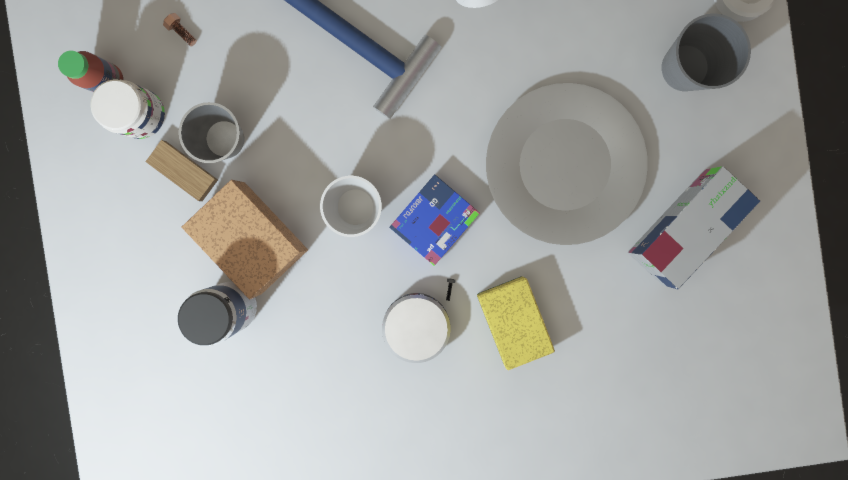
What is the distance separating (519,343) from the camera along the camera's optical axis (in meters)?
1.13

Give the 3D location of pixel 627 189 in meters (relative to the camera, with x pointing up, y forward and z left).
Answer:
(0.063, 1.153, -0.255)

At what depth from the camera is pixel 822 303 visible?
116.9 cm

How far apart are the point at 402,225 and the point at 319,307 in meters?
0.15

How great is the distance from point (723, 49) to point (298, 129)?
1.738 feet

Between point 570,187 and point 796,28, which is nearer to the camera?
point 570,187

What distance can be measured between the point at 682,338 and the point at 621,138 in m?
0.27

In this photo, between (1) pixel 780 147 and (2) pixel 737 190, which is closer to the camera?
(2) pixel 737 190

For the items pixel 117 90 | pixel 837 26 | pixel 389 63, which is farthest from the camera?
pixel 837 26

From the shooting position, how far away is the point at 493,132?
3.769 ft

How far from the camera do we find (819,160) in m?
1.84

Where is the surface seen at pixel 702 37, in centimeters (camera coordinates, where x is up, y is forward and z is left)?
(24.7, 112.0, -33.9)

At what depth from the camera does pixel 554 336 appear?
1.17m

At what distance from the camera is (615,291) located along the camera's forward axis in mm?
1168

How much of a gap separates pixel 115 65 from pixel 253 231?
0.29 meters

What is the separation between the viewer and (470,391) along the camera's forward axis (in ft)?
3.84

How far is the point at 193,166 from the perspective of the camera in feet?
3.75

